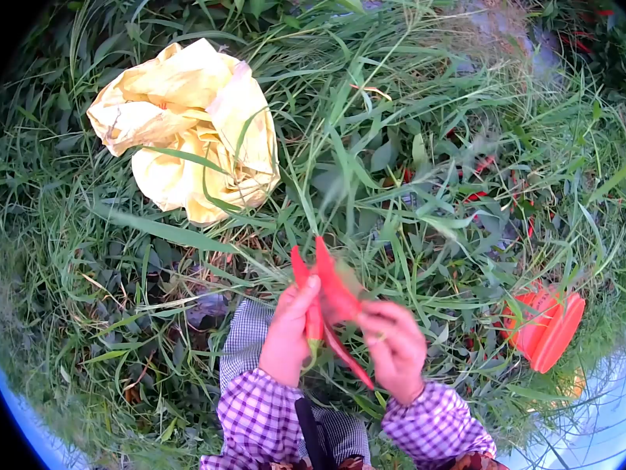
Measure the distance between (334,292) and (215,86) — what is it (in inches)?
11.72

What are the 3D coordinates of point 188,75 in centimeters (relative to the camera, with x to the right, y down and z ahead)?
(-15.8, -19.4, 21.6)

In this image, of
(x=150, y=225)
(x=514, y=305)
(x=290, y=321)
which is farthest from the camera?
(x=514, y=305)

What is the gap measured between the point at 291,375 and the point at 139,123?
0.368m

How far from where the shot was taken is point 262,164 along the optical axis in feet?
1.211

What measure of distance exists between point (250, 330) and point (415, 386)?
1.030ft

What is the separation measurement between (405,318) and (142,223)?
0.301m

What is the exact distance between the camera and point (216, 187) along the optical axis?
348 millimetres

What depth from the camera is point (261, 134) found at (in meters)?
0.353

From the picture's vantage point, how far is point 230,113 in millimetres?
258

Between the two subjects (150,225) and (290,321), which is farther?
(290,321)

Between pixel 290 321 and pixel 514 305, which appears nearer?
pixel 290 321

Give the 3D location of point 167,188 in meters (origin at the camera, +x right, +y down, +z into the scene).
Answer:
(-0.266, -0.084, 0.372)

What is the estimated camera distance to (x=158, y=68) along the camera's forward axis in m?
0.189

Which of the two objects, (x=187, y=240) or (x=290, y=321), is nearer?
(x=187, y=240)

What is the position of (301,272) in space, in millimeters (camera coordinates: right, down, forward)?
(-15, 51, 319)

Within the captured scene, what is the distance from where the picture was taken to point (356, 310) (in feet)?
0.838

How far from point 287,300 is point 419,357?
0.576ft

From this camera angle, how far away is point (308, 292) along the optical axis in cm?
28.0

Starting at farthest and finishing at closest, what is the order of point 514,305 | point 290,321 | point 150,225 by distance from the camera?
point 514,305
point 290,321
point 150,225

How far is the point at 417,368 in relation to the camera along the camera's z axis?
22.5cm

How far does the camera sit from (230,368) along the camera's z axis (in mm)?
366

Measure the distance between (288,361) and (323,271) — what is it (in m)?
0.125
